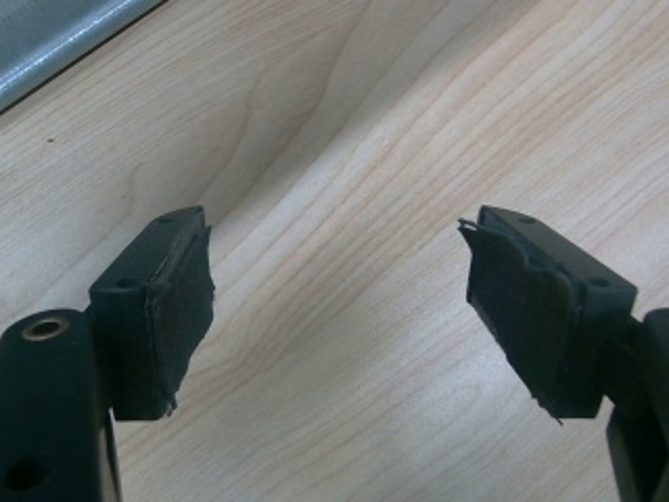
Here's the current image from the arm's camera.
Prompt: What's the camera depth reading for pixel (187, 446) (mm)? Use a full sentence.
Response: From the viewpoint of this photo, pixel (187, 446) is 146 millimetres away.

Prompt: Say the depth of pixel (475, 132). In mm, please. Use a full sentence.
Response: The range from the camera to pixel (475, 132) is 168 millimetres.

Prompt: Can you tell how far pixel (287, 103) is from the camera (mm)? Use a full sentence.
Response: As far as I can tell, pixel (287, 103) is 166 millimetres from the camera.

